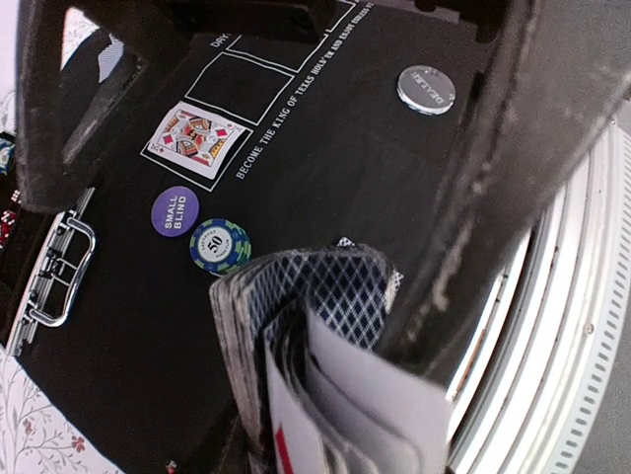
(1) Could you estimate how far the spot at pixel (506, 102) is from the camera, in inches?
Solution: 1.2 in
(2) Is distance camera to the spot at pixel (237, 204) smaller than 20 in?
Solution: yes
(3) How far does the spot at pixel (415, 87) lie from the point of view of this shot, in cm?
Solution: 30.7 cm
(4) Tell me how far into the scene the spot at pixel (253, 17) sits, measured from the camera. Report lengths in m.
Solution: 0.083 m
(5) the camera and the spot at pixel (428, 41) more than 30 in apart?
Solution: no
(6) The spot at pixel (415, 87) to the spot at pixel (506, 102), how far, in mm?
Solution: 316 mm
